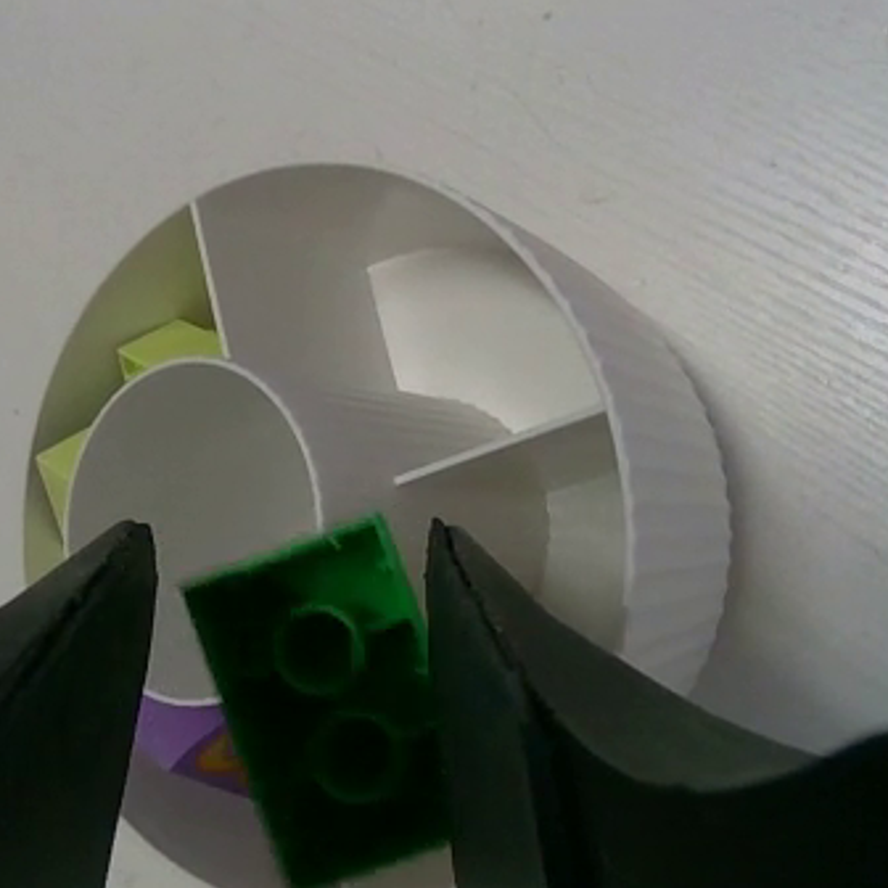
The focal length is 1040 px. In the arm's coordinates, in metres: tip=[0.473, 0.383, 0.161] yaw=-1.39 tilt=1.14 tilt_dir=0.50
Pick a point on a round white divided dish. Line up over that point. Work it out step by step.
Round white divided dish: at (429, 366)
Going straight down, the gripper lands at: (290, 548)
Error right in the image ≈ -0.050 m (measured parallel to the ground, though from here the point appears right of the landing spot)
Error up in the image ≈ 0.057 m
Image right, in the arm's axes = (cos(yaw), sin(yaw)) = (cos(-1.39), sin(-1.39)) = (0.180, -0.984)
Image up, in the arm's axes = (-sin(yaw), cos(yaw)) = (0.984, 0.180)
Move = error right * image right + error up * image up = -0.050 * (0.180, -0.984) + 0.057 * (0.984, 0.180) = (0.047, 0.059) m
Target = tip + move = (0.473, 0.383) + (0.047, 0.059) = (0.520, 0.442) m
Distance to move = sqrt(0.047^2 + 0.059^2) = 0.075 m
Already lined up (within 0.02 m)? 0.075 >= 0.02, so no
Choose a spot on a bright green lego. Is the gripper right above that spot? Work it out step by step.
Bright green lego: at (313, 635)
Going straight down, the gripper lands at: (290, 548)
Error right in the image ≈ 0.004 m
Error up in the image ≈ -0.013 m
Image right, in the arm's axes = (cos(yaw), sin(yaw)) = (cos(-1.39), sin(-1.39)) = (0.180, -0.984)
Image up, in the arm's axes = (-sin(yaw), cos(yaw)) = (0.984, 0.180)
Move = error right * image right + error up * image up = 0.004 * (0.180, -0.984) + (-0.013) * (0.984, 0.180) = (-0.012, -0.006) m
Target = tip + move = (0.473, 0.383) + (-0.012, -0.006) = (0.461, 0.377) m
Distance to move = sqrt((-0.012)^2 + (-0.006)^2) = 0.013 m
Lined up (within 0.02 m)? 0.013 < 0.02, so yes
